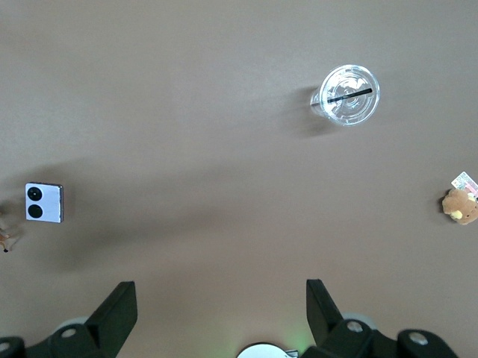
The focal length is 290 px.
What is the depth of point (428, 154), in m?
0.62
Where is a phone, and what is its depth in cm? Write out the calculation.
Location: (44, 203)
Opposite edges: (25, 202), (63, 202)
Size in pixels = 63 - 25 = 38 px
Real size ≈ 8.0 cm
Distance from the camera = focal length × real size / size in pixels = 290 × 8.0 / 38 = 61.1 cm
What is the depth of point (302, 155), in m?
0.62
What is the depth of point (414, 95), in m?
0.60
